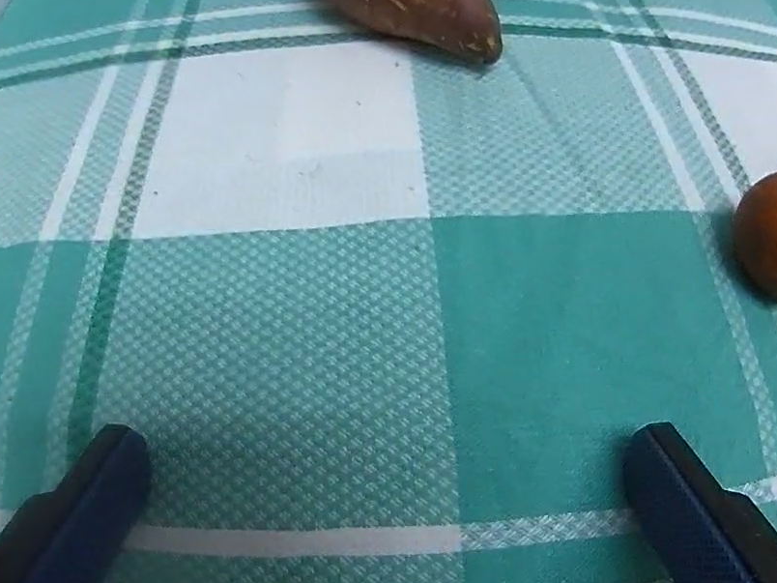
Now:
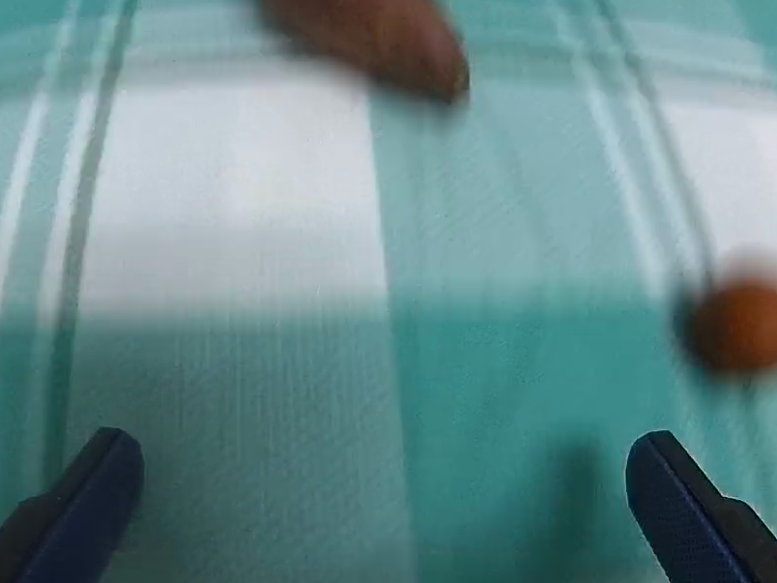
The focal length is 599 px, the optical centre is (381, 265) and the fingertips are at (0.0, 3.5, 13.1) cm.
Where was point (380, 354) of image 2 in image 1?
[422, 270]
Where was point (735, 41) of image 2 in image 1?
[761, 21]
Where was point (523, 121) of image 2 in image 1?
[559, 84]
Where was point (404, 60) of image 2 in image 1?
[440, 25]
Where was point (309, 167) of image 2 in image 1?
[355, 122]
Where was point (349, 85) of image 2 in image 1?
[392, 57]
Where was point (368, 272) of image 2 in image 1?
[411, 202]
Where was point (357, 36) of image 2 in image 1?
[396, 10]
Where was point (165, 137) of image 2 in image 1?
[220, 106]
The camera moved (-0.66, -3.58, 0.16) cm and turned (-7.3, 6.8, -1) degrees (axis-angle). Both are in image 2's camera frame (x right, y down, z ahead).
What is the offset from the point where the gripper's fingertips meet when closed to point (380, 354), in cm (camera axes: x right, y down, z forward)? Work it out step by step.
Match in image 1: (422, 270)
Lens distortion: small
Without the rotation = (422, 270) rotated by (7.3, -6.8, 1) degrees = (351, 193)
Shift in y = 193 − 354 = -161 px
Pixels from centre = 193 − 265 = -72 px
Depth = (focal length × move down − pixels from centre × move ahead) / shift = (599 × (-3.58) − (-72) × 0.16) / (-161) = (-2144.42 − (-11.52)) / (-161) = -2132.9 / (-161) = 13.2 cm
Right of the camera = (x − centre x) × depth / focal length = (380 − 381) × 13.2 / 599 = 0.0 cm
Down from the camera = (y − centre y) × depth / focal length = (354 − 265) × 13.2 / 599 = 2.0 cm
Offset = (right, down, depth) − fingertips = (0.0, 2.0, 13.2) − (0.0, 3.5, 13.1) = (0.0, -1.5, 0.1) cm
Between the fingers? maybe
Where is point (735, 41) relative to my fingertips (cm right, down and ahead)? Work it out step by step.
Match in image 1: (761, 21)
Lens distortion: too large to triangulate
Estimated depth ≈ 20.5 cm
Right of the camera ≈ 14.8 cm
Down from the camera ≈ -9.4 cm
Offset = (right, down, depth) − fingertips = (14.8, -9.4, 20.5) − (0.0, 3.5, 13.1) = (14.8, -12.9, 7.4) cm
Between the fingers? no
